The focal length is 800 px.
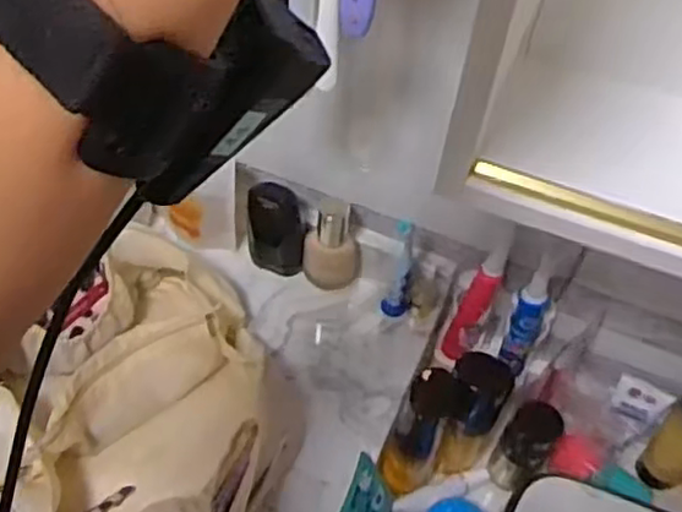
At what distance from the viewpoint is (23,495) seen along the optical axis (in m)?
0.577

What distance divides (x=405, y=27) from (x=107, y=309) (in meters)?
0.332

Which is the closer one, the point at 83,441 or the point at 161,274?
the point at 83,441

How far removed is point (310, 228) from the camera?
70.7 cm

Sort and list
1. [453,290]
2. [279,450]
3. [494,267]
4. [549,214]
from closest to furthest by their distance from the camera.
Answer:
[549,214]
[279,450]
[494,267]
[453,290]

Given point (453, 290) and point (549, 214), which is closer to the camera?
point (549, 214)

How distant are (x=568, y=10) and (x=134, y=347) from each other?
0.404 m

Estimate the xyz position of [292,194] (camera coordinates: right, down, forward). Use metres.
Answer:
(-0.043, -0.053, 0.683)

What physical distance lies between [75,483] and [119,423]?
5.8cm

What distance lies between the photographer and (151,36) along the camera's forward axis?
0.577 feet

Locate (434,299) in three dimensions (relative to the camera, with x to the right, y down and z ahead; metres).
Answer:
(0.081, 0.039, 0.734)

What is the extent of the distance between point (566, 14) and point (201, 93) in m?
0.325

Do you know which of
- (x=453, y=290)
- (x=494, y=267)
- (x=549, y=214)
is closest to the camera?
(x=549, y=214)

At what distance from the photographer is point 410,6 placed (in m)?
0.526

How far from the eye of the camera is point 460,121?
410 millimetres

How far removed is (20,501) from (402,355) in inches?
13.41

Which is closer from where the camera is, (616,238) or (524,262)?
(616,238)

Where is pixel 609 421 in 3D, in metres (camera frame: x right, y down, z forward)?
(0.233, 0.147, 0.741)

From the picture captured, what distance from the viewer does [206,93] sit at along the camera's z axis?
212mm

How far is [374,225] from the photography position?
0.745 meters

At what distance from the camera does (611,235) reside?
1.534ft

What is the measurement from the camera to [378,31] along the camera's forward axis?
55.6cm

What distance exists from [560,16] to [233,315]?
1.174 feet
